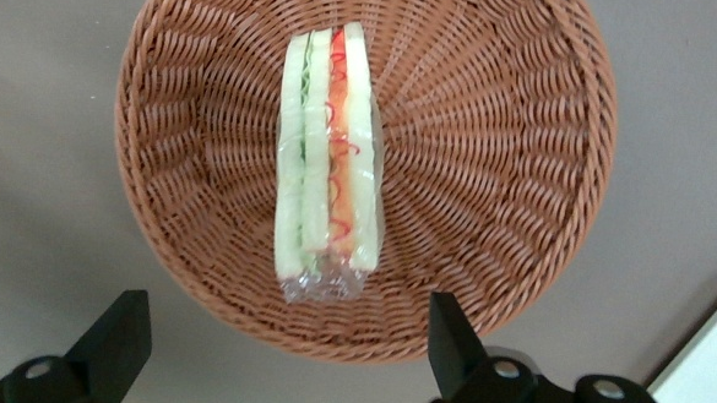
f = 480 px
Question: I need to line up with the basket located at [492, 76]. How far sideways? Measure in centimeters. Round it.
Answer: right 12

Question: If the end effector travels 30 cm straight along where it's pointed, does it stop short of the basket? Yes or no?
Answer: No

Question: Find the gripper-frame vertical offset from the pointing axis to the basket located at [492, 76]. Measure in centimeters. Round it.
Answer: up 7

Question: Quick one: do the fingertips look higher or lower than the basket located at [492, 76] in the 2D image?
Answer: Lower

